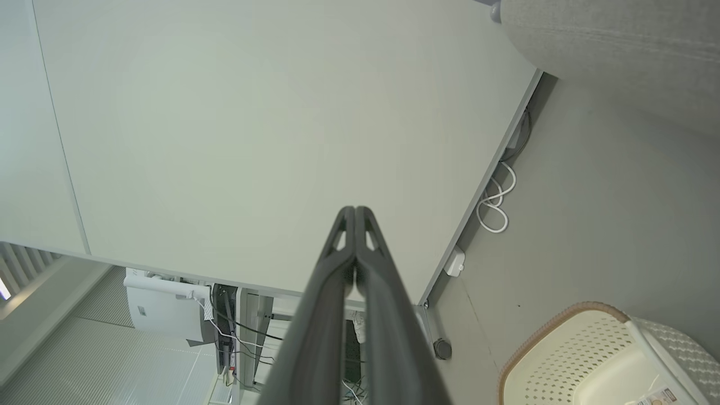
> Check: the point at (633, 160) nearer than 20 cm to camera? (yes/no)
no
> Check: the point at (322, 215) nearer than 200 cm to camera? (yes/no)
yes
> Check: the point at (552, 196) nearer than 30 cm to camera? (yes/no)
no
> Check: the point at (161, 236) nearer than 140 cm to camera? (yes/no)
yes
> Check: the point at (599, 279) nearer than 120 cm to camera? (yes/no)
yes
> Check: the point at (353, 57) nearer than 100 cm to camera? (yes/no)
yes
